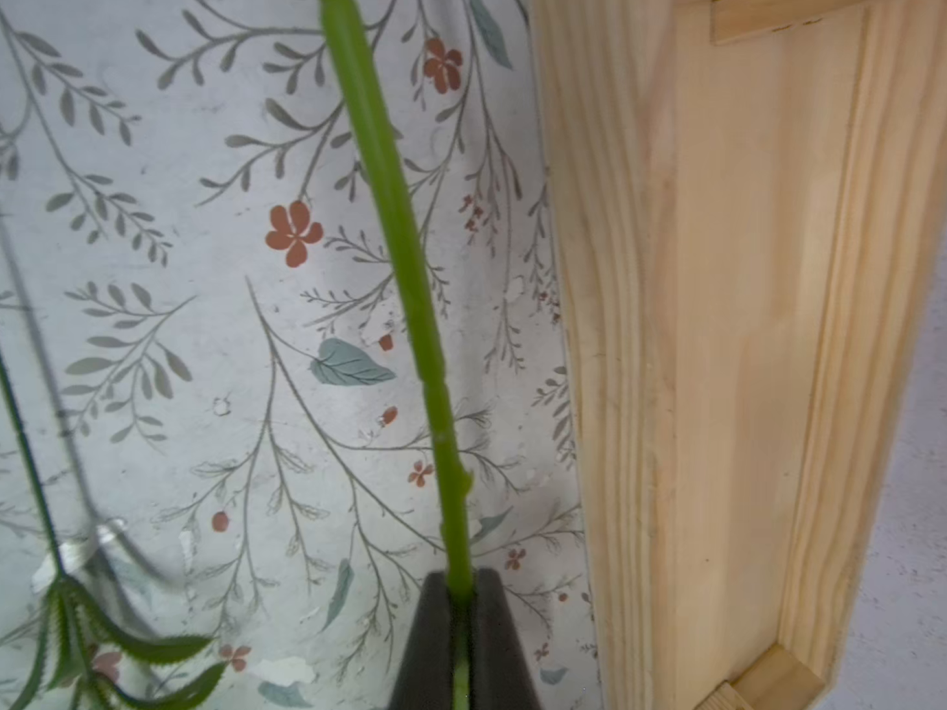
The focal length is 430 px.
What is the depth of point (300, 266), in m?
0.150
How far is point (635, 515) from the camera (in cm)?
20.6
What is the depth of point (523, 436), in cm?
21.6
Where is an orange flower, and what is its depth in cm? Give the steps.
Location: (292, 234)
Opposite edges: (274, 249), (309, 213)
Size in the image = sqrt((309 - 274)**2 + (249 - 213)**2) = 50 px
Real size ~ 1.6 cm
Depth = focal length * real size / size in the image = 430 * 1.6 / 50 = 13.8 cm
